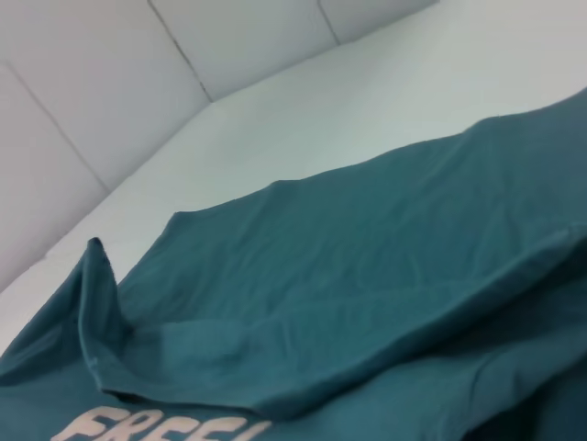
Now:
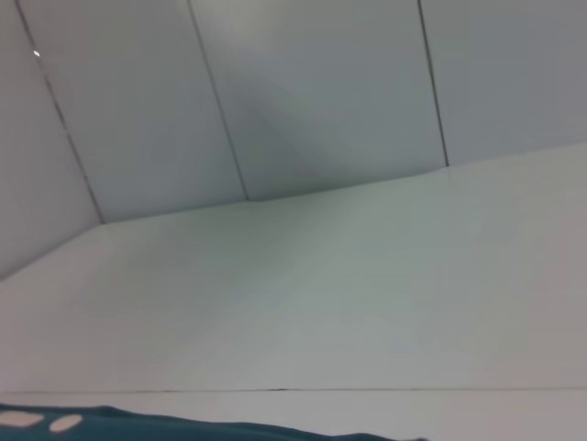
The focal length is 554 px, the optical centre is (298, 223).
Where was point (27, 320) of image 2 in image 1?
[179, 176]
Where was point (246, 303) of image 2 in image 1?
[357, 114]
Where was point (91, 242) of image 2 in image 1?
[208, 116]
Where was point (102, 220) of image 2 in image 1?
[210, 99]
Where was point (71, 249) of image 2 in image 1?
[194, 126]
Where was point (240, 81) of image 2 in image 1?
out of view
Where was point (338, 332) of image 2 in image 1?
[443, 107]
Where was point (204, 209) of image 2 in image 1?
[300, 64]
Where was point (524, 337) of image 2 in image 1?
out of view
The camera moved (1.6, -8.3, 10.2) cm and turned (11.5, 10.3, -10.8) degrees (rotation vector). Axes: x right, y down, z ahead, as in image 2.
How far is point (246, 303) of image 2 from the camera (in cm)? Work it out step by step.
Same point in image 1: (357, 114)
Lens distortion: small
Without the rotation = (357, 114) rotated by (-11.5, -10.3, 10.8) degrees = (266, 230)
Shift in y = 230 - 303 = -73 px
Pixels from centre = 230 - 223 = 7 px
Depth = (focal length × move down - pixels from centre × move ahead) / shift = (554 × (-8.3) - 7 × 10.2) / (-73) = (-4598.2 - 71.4) / (-73) = -4669.6 / (-73) = 64.0 cm
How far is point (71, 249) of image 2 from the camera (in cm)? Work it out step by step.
Same point in image 1: (194, 126)
Lens distortion: small
Without the rotation = (194, 126) rotated by (-11.5, -10.3, 10.8) degrees = (100, 208)
Shift in y = 208 - 249 = -41 px
Pixels from centre = 208 - 223 = -15 px
Depth = (focal length × move down - pixels from centre × move ahead) / shift = (554 × (-8.3) - (-15) × 10.2) / (-41) = (-4598.2 - (-153)) / (-41) = -4445.2 / (-41) = 108.4 cm
